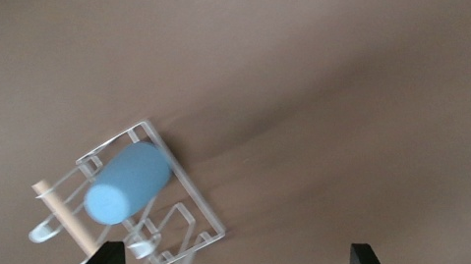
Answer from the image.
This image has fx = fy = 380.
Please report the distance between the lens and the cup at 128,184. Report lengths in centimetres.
45.1 centimetres or so.
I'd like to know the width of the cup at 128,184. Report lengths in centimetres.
It's about 7.0 centimetres across.
